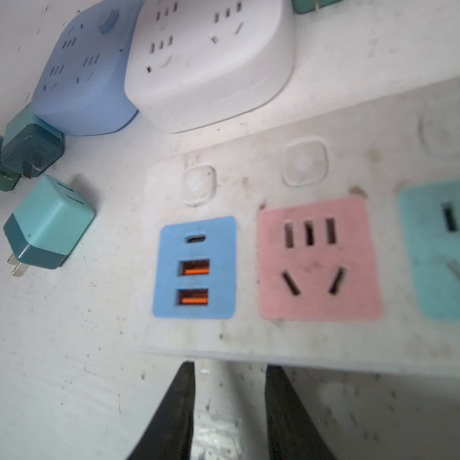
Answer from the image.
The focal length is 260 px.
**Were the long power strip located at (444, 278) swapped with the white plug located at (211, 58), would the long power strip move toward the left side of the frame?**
Yes

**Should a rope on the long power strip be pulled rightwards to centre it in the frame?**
No

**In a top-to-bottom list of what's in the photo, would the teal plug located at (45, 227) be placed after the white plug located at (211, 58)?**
Yes

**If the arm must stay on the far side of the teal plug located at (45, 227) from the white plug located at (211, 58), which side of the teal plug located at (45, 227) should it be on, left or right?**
Left

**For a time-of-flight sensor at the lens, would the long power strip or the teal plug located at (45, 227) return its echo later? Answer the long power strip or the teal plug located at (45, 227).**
The teal plug

